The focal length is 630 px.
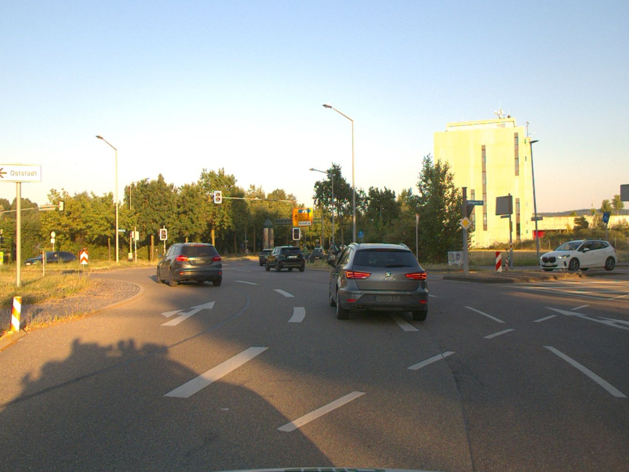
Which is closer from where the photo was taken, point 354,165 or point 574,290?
point 574,290

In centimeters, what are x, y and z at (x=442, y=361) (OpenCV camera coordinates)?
(160, 150, 800)

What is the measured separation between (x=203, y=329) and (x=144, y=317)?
90.9 inches

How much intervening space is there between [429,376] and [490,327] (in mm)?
4461

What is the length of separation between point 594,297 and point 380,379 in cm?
1230

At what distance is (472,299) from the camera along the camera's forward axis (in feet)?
54.8

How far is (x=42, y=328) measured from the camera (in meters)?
10.5

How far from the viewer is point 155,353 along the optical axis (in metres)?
8.27

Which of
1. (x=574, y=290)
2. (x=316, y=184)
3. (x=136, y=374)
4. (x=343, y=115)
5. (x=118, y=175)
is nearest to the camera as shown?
(x=136, y=374)

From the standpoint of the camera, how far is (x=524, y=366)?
7557mm

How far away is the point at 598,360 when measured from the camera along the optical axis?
8009 mm

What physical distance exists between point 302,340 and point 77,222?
73.4 metres

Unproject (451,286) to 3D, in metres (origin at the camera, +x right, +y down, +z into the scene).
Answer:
(4.71, 1.64, 21.89)

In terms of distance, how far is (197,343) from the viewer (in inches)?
358

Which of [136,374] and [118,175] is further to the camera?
[118,175]

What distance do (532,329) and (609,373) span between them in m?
3.74

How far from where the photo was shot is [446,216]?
47626 millimetres

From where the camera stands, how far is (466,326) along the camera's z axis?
444 inches

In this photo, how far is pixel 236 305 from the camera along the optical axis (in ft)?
48.2

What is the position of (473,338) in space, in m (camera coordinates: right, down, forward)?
(2.42, 1.49, 9.73)

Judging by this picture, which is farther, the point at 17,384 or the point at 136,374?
the point at 136,374

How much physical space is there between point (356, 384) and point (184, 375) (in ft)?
6.33

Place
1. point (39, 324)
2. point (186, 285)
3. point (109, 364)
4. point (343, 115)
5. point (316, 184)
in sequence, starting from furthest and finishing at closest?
point (316, 184)
point (343, 115)
point (186, 285)
point (39, 324)
point (109, 364)
